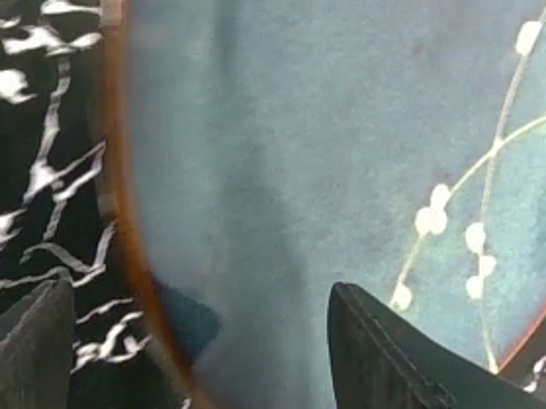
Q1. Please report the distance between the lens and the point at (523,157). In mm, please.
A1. It's roughly 223 millimeters from the lens.

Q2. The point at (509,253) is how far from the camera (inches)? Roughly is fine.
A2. I'd say 9 inches.

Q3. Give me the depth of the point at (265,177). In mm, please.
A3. Approximately 151 millimeters.

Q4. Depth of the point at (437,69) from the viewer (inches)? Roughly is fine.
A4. Looks like 7 inches.

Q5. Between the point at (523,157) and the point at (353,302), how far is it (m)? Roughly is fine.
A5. Around 0.11 meters, point to point.

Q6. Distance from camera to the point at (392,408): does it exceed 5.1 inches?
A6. no

